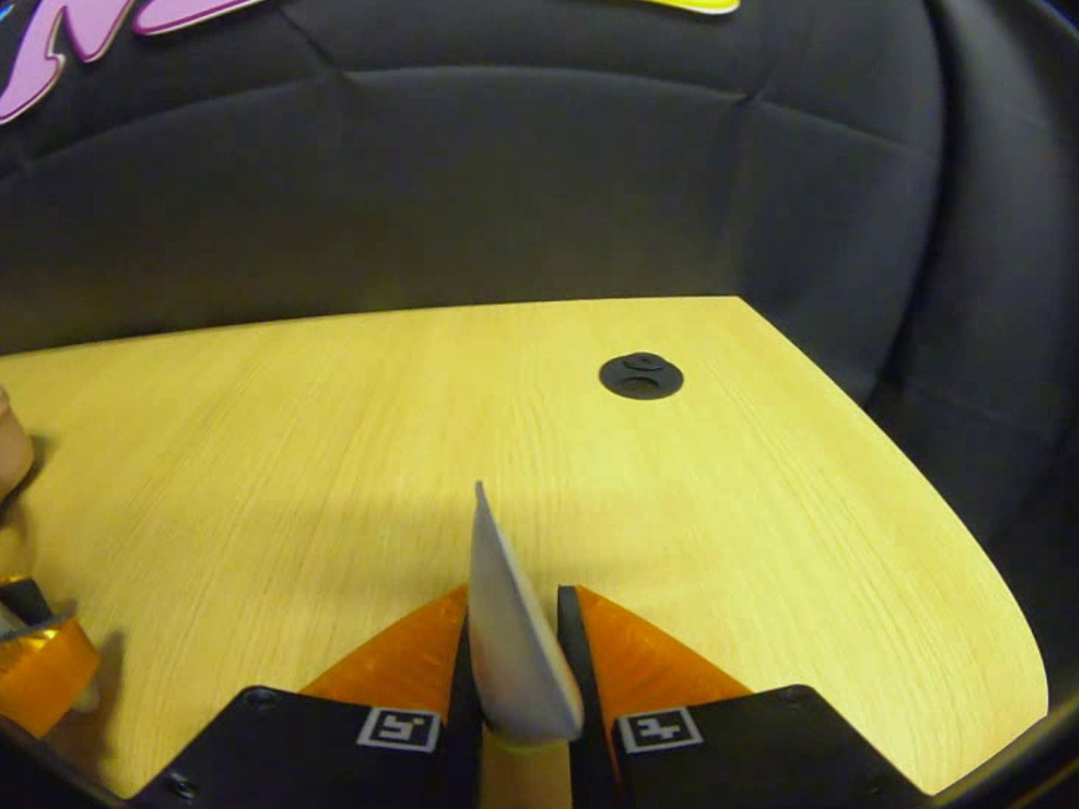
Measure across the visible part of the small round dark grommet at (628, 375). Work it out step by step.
Actual span ≈ 5.6 cm
Endpoints: (598, 375), (682, 375)
Apparent span = 682 − 598 = 84 px
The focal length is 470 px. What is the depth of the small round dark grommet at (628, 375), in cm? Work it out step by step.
Depth = focal length × actual span ÷ apparent span = 470 × 5.6 ÷ 84 = 31.3 cm
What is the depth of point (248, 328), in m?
0.39
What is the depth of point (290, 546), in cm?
18.4
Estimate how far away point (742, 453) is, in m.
0.23
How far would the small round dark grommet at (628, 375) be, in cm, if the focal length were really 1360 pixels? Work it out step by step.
Depth = focal length × actual span ÷ apparent span = 1360 × 5.6 ÷ 84 = 90.7 cm
